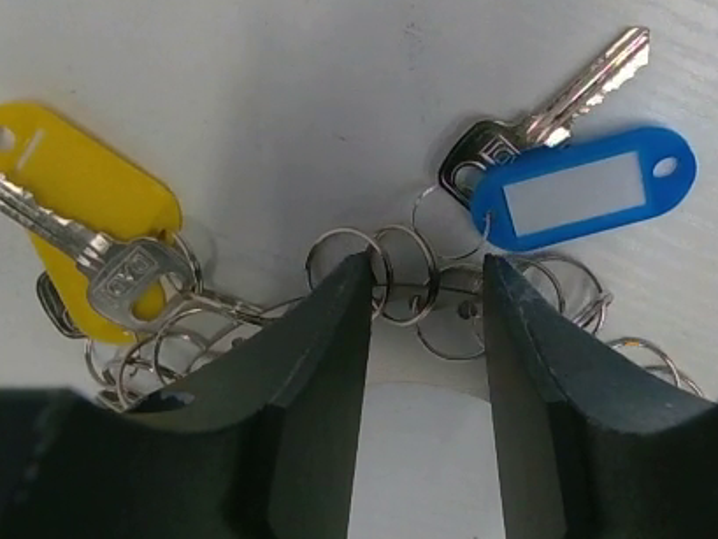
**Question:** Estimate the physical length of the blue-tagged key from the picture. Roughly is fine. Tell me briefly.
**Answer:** Around 5 cm long.

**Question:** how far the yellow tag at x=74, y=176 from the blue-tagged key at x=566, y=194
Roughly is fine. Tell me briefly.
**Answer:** Around 11 cm.

